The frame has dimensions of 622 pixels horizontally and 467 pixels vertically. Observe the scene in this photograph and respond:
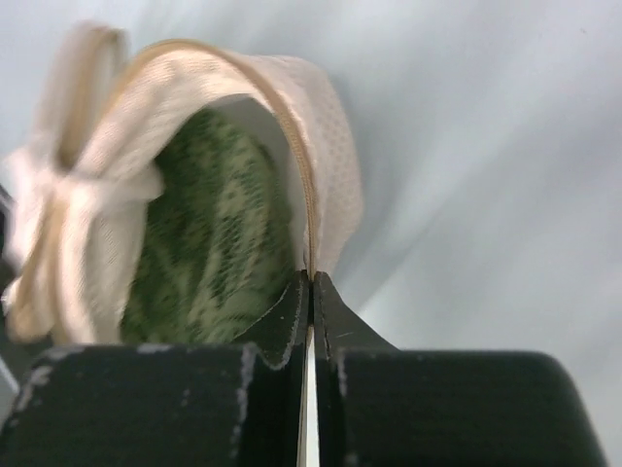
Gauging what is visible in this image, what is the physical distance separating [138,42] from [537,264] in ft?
0.92

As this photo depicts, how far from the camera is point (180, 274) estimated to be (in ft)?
0.62

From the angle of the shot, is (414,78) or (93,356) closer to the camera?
(93,356)

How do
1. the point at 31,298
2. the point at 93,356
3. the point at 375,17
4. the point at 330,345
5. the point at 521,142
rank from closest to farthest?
the point at 93,356, the point at 330,345, the point at 31,298, the point at 521,142, the point at 375,17

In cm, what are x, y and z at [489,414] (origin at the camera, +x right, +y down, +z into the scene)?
(1.4, 1.5, 3.0)

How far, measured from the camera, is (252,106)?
0.625 feet

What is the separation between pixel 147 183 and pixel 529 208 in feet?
0.59

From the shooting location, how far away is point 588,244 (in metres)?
0.16

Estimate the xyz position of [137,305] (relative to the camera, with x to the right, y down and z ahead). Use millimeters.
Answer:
(-86, 36, 185)

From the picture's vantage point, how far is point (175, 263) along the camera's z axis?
0.19m

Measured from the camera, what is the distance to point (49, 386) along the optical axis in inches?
1.27

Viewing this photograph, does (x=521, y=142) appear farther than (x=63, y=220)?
Yes

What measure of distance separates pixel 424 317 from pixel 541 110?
0.366ft

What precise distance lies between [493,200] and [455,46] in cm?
7.6

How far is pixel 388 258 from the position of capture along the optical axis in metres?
0.20

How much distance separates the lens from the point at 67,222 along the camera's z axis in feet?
0.48

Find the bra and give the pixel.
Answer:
(214,253)

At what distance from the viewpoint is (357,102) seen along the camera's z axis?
201 mm
